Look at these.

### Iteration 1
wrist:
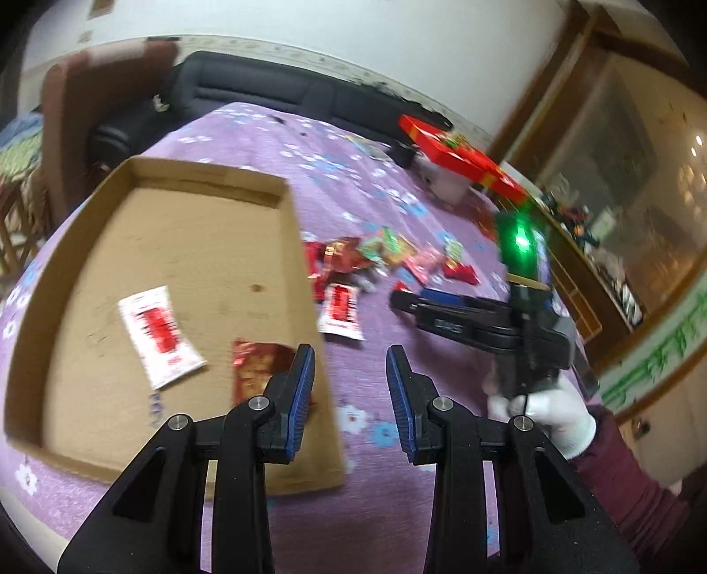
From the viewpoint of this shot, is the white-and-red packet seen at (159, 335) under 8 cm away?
no

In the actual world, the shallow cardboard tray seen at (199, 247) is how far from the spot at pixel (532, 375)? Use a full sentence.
From the shallow cardboard tray seen at (199, 247) to the spot at pixel (532, 375) it is 29.5 cm.

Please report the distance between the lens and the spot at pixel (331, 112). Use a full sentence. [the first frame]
Looking through the camera, the spot at pixel (331, 112) is about 128.4 cm away.

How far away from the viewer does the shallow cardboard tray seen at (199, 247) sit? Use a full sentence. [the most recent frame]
The camera depth at the shallow cardboard tray seen at (199, 247) is 22.2 cm.


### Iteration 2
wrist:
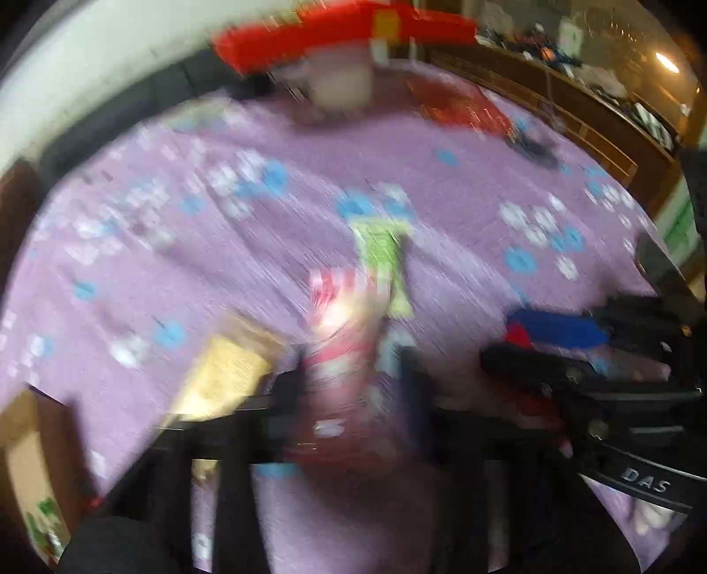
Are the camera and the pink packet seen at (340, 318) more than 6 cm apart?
yes

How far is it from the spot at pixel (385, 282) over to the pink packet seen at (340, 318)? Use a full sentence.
As the crow flies, the spot at pixel (385, 282) to the pink packet seen at (340, 318) is 3.0 cm.


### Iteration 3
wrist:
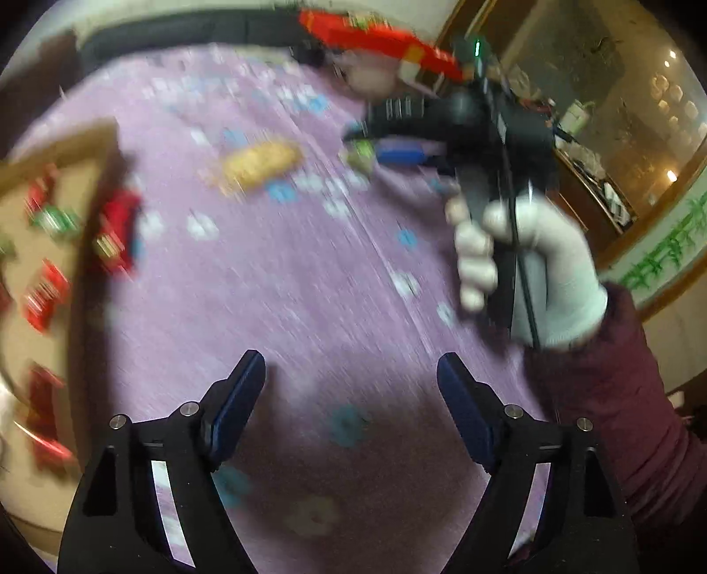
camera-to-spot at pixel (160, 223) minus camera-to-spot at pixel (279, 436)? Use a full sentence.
Relative to the spot at pixel (279, 436), the spot at pixel (160, 223) is further back by 3.4 cm.

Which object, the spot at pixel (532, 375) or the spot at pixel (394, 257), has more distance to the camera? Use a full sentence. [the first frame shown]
When the spot at pixel (532, 375) and the spot at pixel (394, 257) are compared by camera distance, the farther is the spot at pixel (394, 257).

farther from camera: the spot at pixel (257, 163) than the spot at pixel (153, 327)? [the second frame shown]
yes

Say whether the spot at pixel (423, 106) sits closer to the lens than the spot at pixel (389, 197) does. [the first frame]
no

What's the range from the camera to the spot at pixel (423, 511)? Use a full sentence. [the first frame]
Relative to the camera, the spot at pixel (423, 511) sits at a depth of 14.4 cm.

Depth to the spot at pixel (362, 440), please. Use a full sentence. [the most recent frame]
The spot at pixel (362, 440) has a depth from the camera of 12.9 cm.

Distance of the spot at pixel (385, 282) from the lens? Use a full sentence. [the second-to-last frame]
The z-distance from the camera to the spot at pixel (385, 282) is 13.6 cm.

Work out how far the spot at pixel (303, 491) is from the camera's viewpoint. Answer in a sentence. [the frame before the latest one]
The distance between the camera and the spot at pixel (303, 491) comes out to 9.3 cm.

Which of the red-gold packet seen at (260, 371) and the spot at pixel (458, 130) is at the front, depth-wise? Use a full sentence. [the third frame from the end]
Comparing the red-gold packet seen at (260, 371) and the spot at pixel (458, 130), the smaller distance from the camera belongs to the red-gold packet seen at (260, 371).

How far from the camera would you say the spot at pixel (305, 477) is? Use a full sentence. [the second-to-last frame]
The camera sees the spot at pixel (305, 477) at a depth of 9.7 cm.

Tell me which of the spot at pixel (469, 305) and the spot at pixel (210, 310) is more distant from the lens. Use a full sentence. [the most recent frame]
From the camera's viewpoint, the farther of the spot at pixel (469, 305) and the spot at pixel (210, 310) is the spot at pixel (469, 305).

